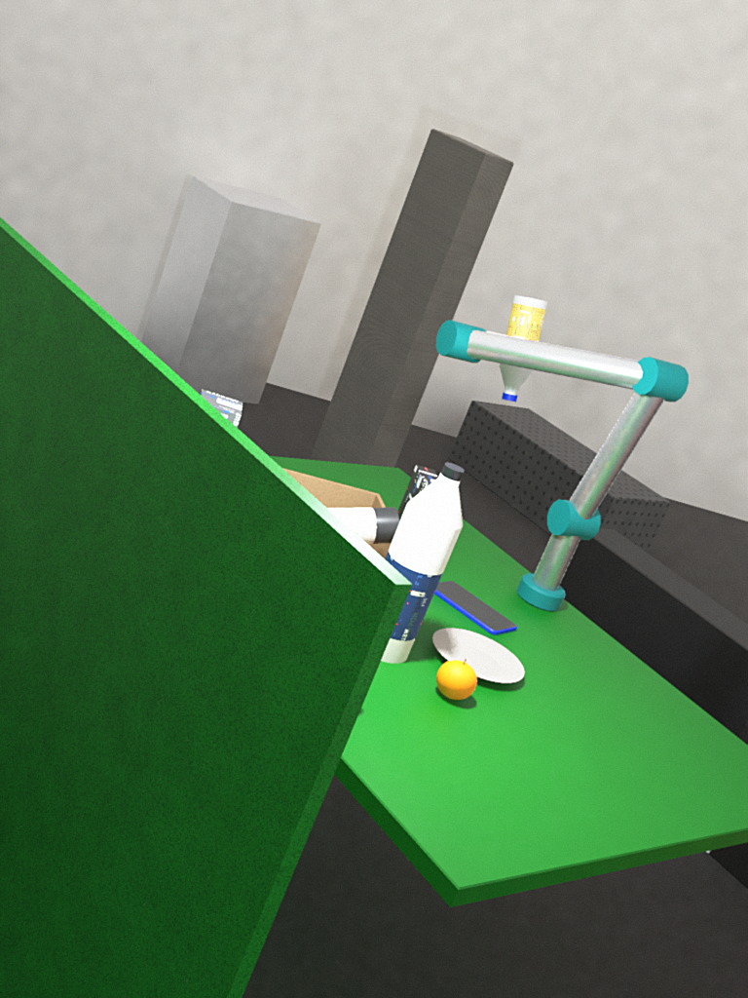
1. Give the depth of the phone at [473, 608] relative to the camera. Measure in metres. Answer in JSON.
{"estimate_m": 2.22}
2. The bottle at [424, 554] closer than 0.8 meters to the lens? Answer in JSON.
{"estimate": false}
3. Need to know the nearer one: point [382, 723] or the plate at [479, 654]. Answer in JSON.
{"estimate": "point [382, 723]"}
